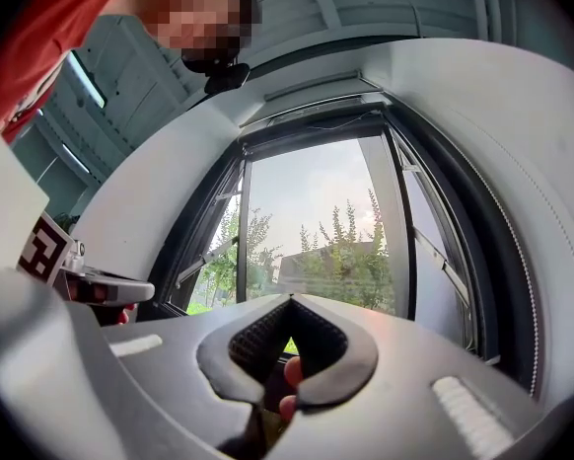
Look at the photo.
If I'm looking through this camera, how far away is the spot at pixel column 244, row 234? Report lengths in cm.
67.8 cm
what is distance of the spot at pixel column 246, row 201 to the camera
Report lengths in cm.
70.2 cm
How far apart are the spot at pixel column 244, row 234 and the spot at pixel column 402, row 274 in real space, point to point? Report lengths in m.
0.650 m
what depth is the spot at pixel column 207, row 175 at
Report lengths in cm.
53.3 cm
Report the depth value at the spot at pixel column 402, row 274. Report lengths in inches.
16.6 in
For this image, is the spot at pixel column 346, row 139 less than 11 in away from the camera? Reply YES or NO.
NO
